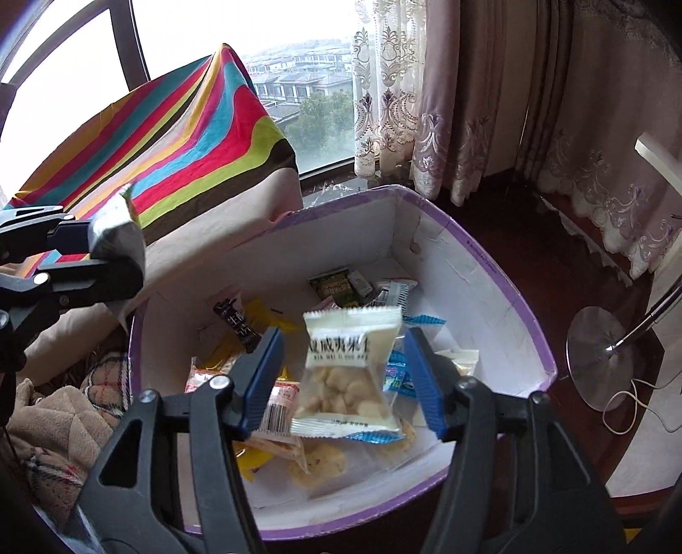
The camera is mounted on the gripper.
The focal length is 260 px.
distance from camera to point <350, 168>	42.1 inches
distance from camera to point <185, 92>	16.8 inches
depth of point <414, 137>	37.1 inches
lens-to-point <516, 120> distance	36.3 inches
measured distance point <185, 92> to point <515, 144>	55.6 inches
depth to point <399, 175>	41.5 inches
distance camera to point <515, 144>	40.2 inches
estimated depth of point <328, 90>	32.3 inches
